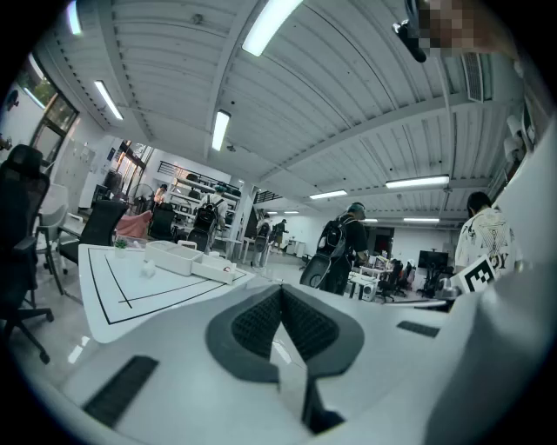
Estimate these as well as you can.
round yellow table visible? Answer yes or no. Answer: no
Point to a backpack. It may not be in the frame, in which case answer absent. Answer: (340, 247)
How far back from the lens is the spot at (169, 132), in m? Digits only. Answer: 2.32
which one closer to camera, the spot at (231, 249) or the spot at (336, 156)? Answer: spot at (336, 156)
